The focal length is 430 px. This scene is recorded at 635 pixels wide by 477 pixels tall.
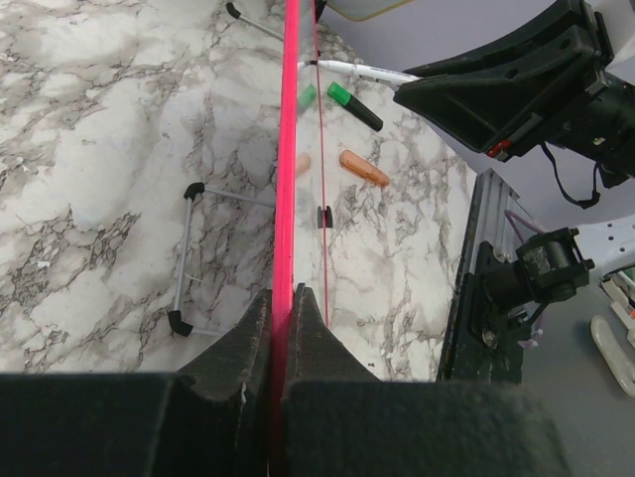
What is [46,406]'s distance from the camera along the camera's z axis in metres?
0.03

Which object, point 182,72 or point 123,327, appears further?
point 182,72

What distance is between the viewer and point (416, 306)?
0.56 metres

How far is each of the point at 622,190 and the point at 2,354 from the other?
0.95 metres

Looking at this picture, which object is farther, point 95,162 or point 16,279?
point 95,162

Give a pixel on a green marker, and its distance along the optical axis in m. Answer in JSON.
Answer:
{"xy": [353, 105], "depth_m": 0.666}

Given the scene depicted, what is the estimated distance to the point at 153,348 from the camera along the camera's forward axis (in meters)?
0.34

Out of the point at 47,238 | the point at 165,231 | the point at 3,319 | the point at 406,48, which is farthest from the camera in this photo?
the point at 406,48

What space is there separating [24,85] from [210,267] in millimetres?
231

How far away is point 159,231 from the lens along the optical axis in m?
0.39

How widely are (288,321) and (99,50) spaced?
450 millimetres

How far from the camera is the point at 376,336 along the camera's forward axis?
493 mm

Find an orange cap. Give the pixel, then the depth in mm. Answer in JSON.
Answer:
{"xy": [364, 167], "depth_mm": 606}

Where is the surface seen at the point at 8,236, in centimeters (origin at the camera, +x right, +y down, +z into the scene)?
(-23.3, -0.2, 31.3)

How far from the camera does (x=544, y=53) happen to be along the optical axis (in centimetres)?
27.6

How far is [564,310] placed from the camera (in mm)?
791

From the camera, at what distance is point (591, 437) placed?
25.91 inches

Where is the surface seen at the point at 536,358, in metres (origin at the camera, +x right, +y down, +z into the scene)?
(0.337, 0.185, 0.665)

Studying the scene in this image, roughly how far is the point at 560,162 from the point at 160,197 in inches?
28.86
